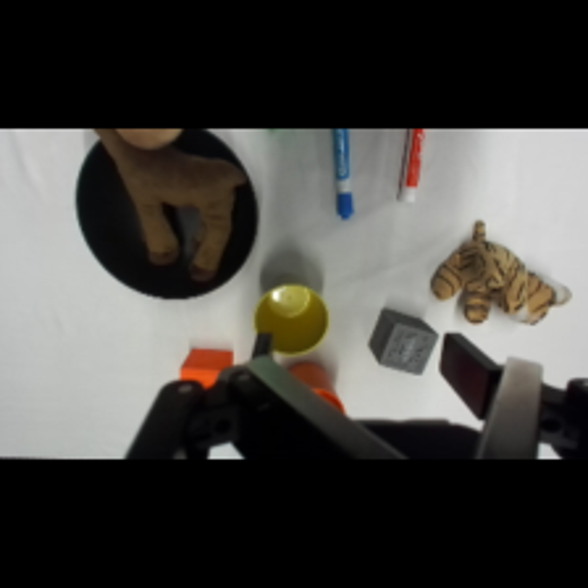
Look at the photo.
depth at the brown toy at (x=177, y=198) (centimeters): 28.9
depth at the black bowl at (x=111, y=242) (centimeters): 35.8
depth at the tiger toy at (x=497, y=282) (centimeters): 37.1
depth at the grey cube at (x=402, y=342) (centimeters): 37.8
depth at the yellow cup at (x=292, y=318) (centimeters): 40.9
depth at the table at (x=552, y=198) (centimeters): 38.5
